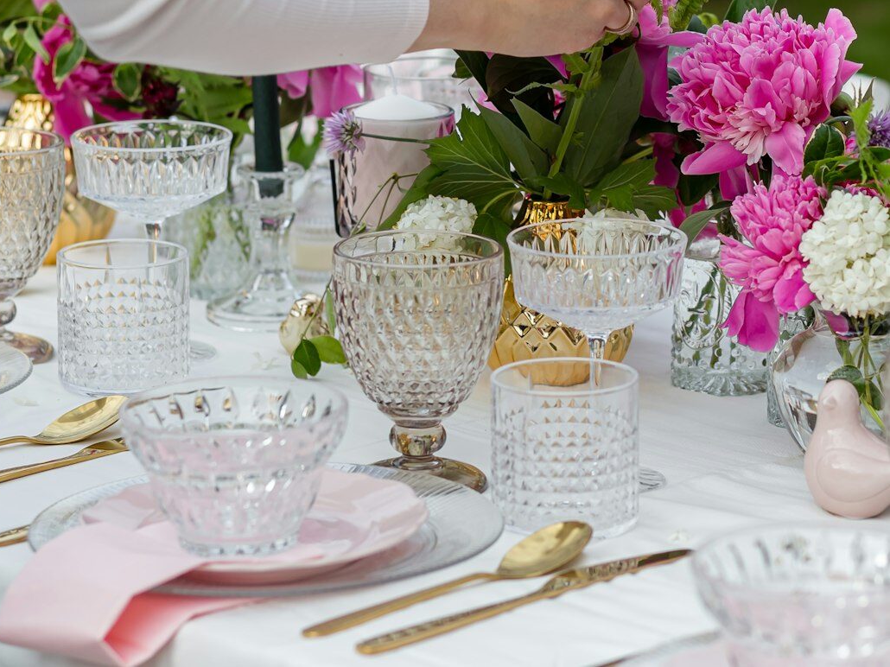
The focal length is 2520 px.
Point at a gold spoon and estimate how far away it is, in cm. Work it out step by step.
Position in the image: (512, 566)
Endpoints: (305, 635), (593, 534)
Span in the image = √((593 − 305)² + (635 − 534)²) = 305 px
True span ≈ 17.8 cm
Distance from the camera = focal length × true span ÷ span in the image = 2520 × 17.8 ÷ 305 = 147.1 cm
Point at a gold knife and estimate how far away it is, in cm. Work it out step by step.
Position in the image: (511, 605)
Endpoints: (354, 649), (686, 548)
Span in the image = √((686 − 354)² + (649 − 548)²) = 347 px
True span ≈ 19.8 cm
Distance from the camera = focal length × true span ÷ span in the image = 2520 × 19.8 ÷ 347 = 143.8 cm
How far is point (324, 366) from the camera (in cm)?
187.8
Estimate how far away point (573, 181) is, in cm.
177.3
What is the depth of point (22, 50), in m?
2.202
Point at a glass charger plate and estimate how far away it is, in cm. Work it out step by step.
Position in the image: (410, 556)
Endpoints: (29, 539), (499, 532)
Span in the image = √((499 − 29)² + (539 − 532)²) = 470 px
True span ≈ 28.0 cm
Distance from the camera = focal length × true span ÷ span in the image = 2520 × 28.0 ÷ 470 = 150.1 cm
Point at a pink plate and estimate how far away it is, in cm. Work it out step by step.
Position in the image: (321, 534)
Endpoints: (83, 520), (425, 520)
Span in the image = 425 − 83 = 342 px
True span ≈ 20.2 cm
Distance from the camera = focal length × true span ÷ span in the image = 2520 × 20.2 ÷ 342 = 148.8 cm
